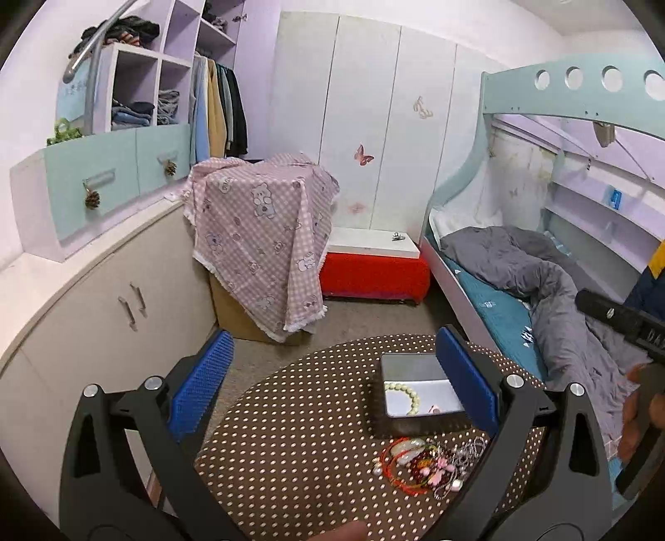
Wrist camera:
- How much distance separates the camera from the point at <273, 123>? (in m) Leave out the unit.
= 1.402
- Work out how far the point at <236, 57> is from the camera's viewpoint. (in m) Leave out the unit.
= 1.107
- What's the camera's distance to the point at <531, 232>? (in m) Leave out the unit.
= 1.392
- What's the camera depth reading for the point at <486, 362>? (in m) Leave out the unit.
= 0.075
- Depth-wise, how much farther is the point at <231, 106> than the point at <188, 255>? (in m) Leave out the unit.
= 0.186
